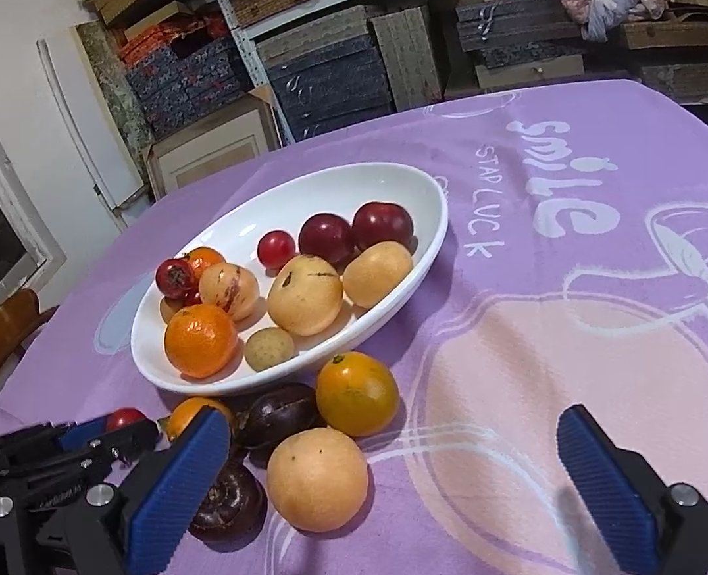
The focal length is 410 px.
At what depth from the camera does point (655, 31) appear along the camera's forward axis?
72.2cm

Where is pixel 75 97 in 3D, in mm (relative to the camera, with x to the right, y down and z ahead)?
(-1121, -751, 1191)

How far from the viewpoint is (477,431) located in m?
0.165

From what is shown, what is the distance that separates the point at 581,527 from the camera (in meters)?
0.113

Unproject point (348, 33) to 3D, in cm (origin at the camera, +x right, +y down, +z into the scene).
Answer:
(-3.6, -82.7, 113.6)

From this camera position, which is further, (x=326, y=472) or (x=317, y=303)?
(x=317, y=303)

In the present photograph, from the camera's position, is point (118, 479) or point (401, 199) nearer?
point (118, 479)

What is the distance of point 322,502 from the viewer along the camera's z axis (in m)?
0.143

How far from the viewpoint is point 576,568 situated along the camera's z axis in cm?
10.2

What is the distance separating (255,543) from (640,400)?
0.618ft

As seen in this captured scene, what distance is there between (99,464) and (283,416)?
4.33 inches

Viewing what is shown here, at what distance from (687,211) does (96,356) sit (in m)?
0.551

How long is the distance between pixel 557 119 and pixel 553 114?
0.80 inches

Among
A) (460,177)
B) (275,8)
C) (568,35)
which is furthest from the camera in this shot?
(275,8)

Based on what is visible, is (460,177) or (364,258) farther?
(460,177)

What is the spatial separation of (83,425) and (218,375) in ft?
0.352

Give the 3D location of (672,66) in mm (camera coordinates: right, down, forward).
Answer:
(922, -677, 782)

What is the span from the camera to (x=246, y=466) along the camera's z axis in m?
0.196

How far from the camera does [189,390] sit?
20.3cm

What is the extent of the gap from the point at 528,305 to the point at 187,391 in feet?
0.636

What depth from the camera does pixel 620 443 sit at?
13.2 cm

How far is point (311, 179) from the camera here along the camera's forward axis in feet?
1.263

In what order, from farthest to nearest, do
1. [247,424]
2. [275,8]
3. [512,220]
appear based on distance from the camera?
[275,8]
[512,220]
[247,424]
